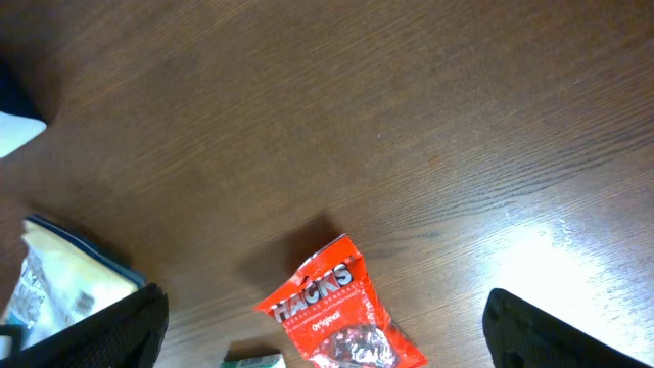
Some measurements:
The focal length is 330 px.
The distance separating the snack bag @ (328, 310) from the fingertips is 235 millimetres.
